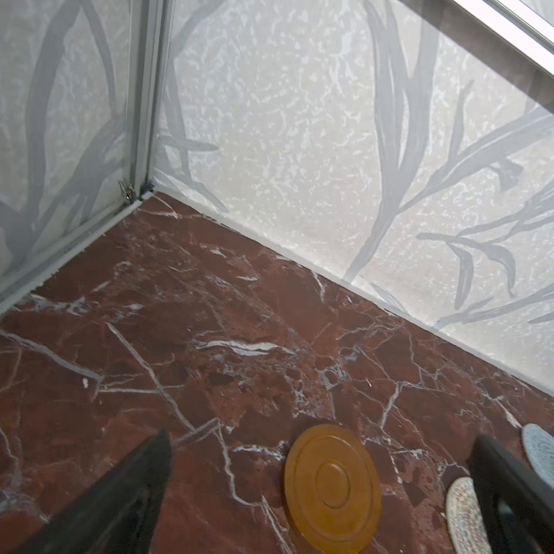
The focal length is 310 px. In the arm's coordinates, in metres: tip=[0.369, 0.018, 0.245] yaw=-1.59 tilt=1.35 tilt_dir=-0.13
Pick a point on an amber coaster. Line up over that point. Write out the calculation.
Amber coaster: pixel (331, 479)
Where the gripper would land: below the image
Error right in the image: about 0.127 m
Error up in the image: about 0.076 m
Image right, in the arm's axes = (cos(yaw), sin(yaw)) = (cos(-1.59), sin(-1.59)) = (-0.019, -1.000)
Image up, in the arm's axes = (-sin(yaw), cos(yaw)) = (1.000, -0.019)
Move = error right * image right + error up * image up = 0.127 * (-0.019, -1.000) + 0.076 * (1.000, -0.019) = (0.074, -0.128) m
Target = tip + move = (0.369, 0.018) + (0.074, -0.128) = (0.443, -0.110) m
Length of the move = sqrt(0.074^2 + (-0.128)^2) = 0.148 m
Already lined up (within 0.02 m)? 0.148 >= 0.02, so no
